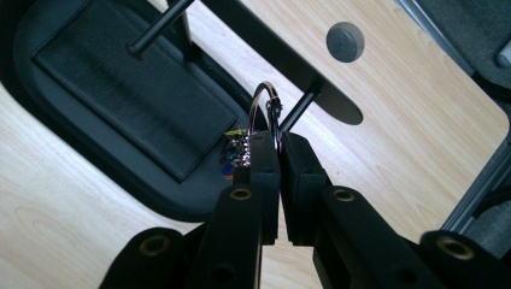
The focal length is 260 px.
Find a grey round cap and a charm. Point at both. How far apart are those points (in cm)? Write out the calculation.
Grey round cap: at (345, 41), depth ≈ 31.8 cm
Charm: at (234, 149), depth ≈ 29.4 cm
Difference in the image plane ≈ 18.7 cm
Depth difference = 31.8 - 29.4 = 2.4 cm
Total distance = sqrt(difference in the image plane^2 + depth difference^2) = sqrt(18.7^2 + 2.4^2) = 18.9 cm
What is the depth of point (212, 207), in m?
0.294
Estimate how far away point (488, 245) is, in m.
1.116
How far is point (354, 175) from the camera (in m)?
0.321
